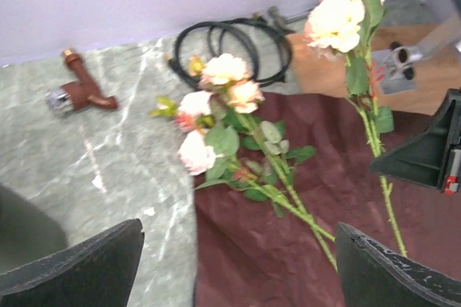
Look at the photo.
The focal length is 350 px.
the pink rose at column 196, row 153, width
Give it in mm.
~42 mm
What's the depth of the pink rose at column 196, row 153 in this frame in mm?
~489 mm
